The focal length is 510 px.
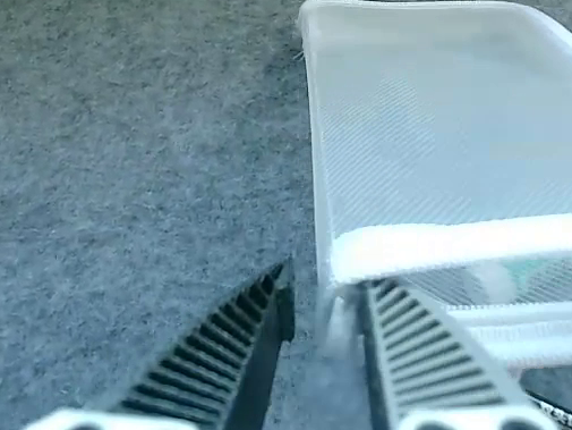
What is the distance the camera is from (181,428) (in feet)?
0.25

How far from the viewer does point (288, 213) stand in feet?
0.80

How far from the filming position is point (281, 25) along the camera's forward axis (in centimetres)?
30.9

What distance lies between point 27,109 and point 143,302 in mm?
149

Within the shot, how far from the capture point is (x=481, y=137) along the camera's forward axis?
237 mm

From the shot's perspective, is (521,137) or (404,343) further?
(521,137)

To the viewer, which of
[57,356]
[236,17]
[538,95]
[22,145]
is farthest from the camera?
[236,17]

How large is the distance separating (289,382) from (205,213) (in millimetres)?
90

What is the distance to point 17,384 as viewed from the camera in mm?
222

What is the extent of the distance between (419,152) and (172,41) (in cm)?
17.2

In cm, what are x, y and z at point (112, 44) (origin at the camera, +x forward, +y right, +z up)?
(32.0, -10.7, 10.5)

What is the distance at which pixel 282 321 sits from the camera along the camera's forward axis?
123 mm

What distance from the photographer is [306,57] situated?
28.4cm

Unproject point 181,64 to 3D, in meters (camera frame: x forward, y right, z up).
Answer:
(0.304, -0.062, 0.089)

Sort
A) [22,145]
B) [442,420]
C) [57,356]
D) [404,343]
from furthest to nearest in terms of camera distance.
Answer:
[22,145], [57,356], [404,343], [442,420]

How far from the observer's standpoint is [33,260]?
0.822ft

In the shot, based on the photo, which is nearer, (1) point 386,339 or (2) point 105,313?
(1) point 386,339

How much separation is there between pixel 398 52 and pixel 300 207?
101 millimetres

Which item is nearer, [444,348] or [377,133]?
[444,348]

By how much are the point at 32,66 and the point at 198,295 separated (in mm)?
195

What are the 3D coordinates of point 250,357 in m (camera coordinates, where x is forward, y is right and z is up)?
(0.100, -0.007, -0.027)

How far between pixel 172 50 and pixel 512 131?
0.20 m

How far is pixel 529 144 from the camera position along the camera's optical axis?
0.760 ft
